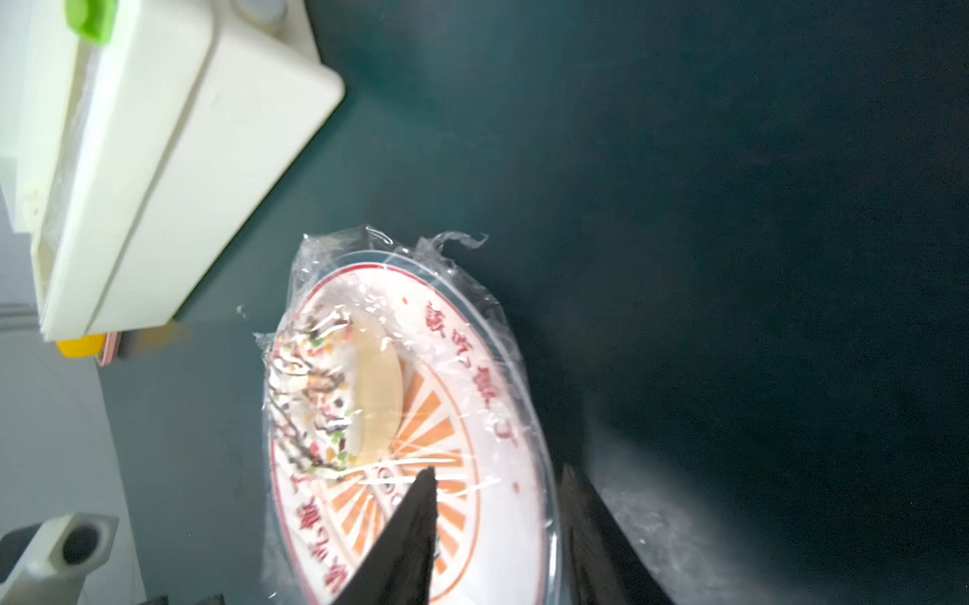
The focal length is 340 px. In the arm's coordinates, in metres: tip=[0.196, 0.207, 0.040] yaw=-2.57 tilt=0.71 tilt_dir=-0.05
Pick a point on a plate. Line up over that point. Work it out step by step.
Plate: at (493, 419)
Where the gripper would land: (532, 467)
Error right in the image ≈ -0.015 m
Error up in the image ≈ 0.012 m
Image right, in the arm's axes = (cos(yaw), sin(yaw)) = (cos(-2.57), sin(-2.57)) = (-0.841, -0.541)
Image up, in the arm's axes = (-sin(yaw), cos(yaw)) = (0.541, -0.841)
Move = error right * image right + error up * image up = -0.015 * (-0.841, -0.541) + 0.012 * (0.541, -0.841) = (0.019, -0.002) m
Goal = tip + move = (0.196, 0.207) + (0.019, -0.002) = (0.215, 0.205) m
Length of the move = sqrt(0.019^2 + (-0.002)^2) = 0.019 m
Lined up to begin with (within 0.02 m)? 0.019 < 0.02, so yes
